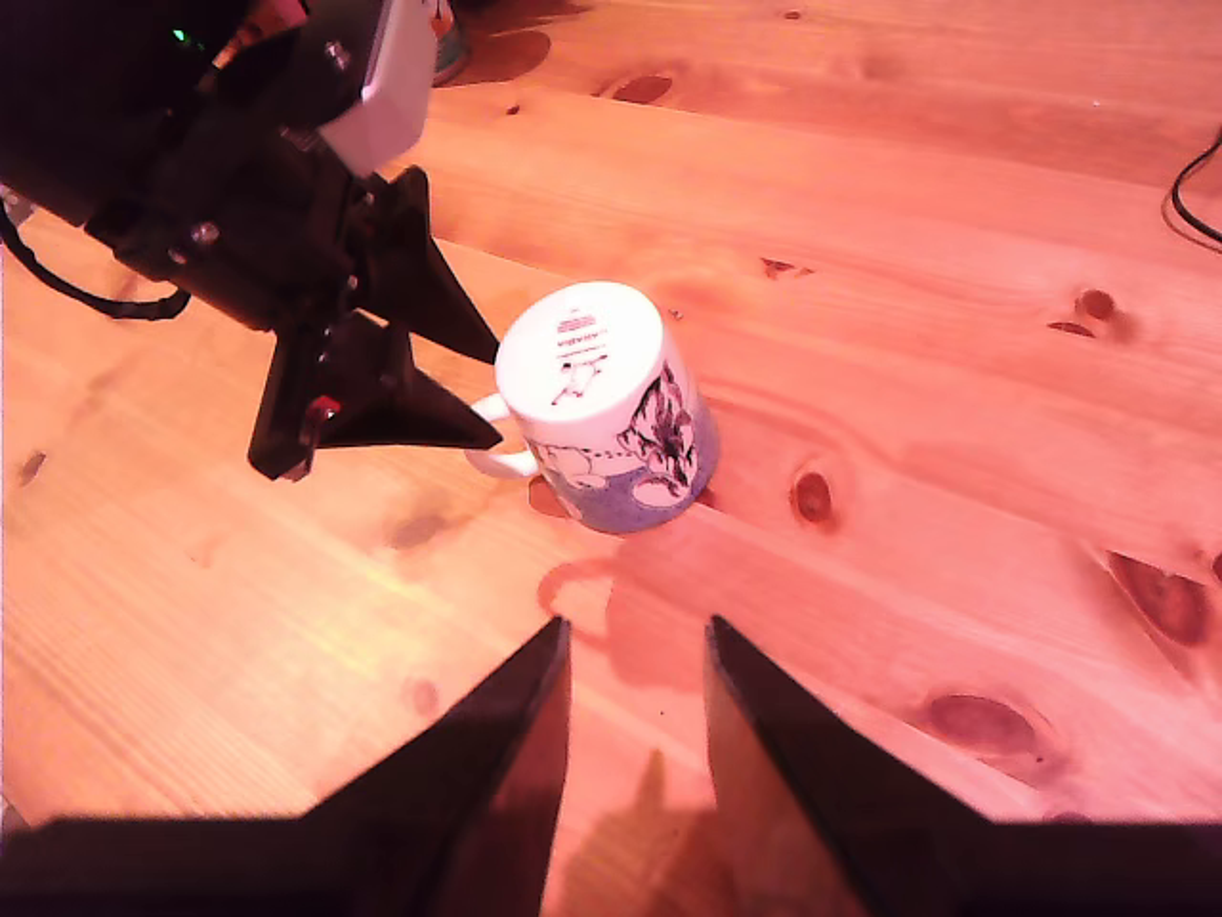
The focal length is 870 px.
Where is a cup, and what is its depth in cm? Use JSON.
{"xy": [611, 409], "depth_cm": 32.8}
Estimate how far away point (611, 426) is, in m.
0.332
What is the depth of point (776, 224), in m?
0.461
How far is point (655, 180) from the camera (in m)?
0.507
